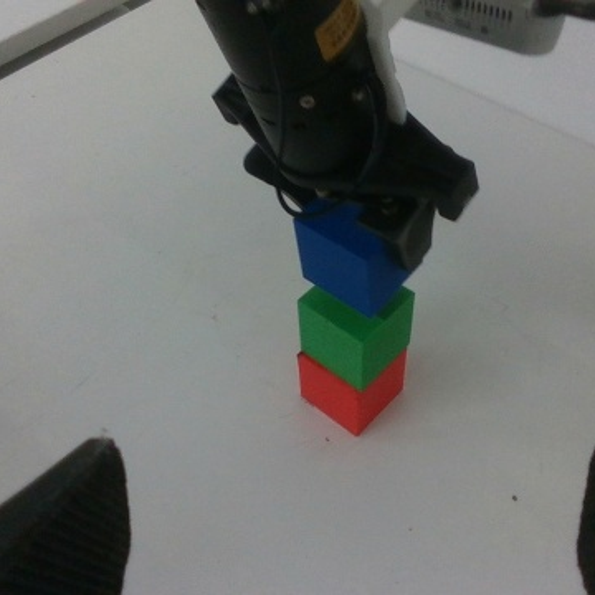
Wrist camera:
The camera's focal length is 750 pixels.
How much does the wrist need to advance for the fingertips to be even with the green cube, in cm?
about 28.5 cm
